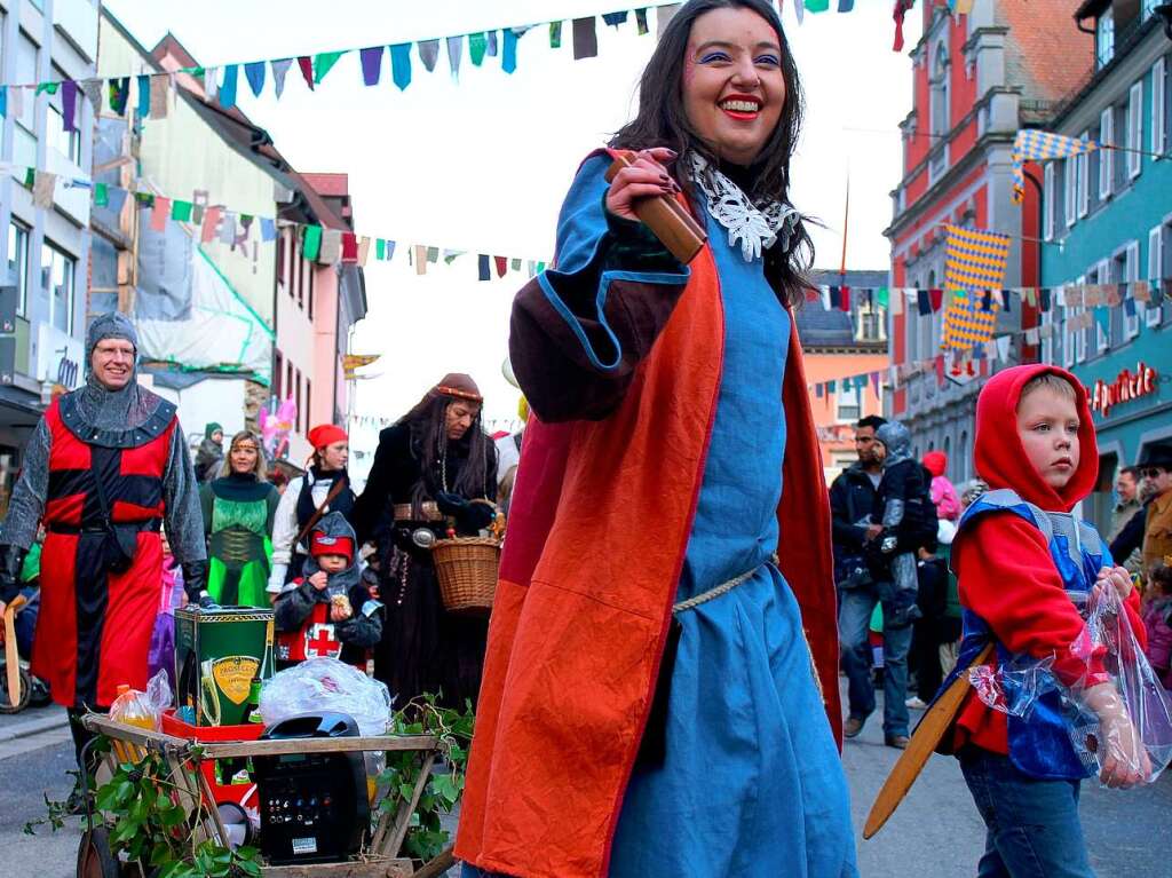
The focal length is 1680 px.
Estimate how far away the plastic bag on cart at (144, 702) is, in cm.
512.5
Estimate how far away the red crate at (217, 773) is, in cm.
481.6
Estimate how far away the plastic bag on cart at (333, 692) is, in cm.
475.4
